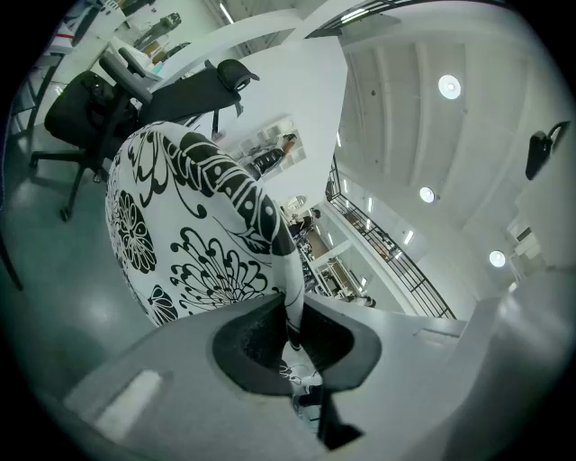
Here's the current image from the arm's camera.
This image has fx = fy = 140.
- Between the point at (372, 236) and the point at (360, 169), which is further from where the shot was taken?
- the point at (360, 169)
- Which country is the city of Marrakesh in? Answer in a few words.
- Morocco
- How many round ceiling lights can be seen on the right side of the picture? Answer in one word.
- Three
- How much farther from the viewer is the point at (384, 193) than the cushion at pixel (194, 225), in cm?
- about 539 cm
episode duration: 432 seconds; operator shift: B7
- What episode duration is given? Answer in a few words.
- 432 seconds
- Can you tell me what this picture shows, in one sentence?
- A gripper pinches a white fabric item with a black floral pattern in a bright indoor space with an office chair, a railing and ceiling lights.
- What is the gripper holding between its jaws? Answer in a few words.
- white fabric with black floral patterns
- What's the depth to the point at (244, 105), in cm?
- about 183 cm
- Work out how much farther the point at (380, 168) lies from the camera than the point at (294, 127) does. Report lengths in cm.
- about 287 cm
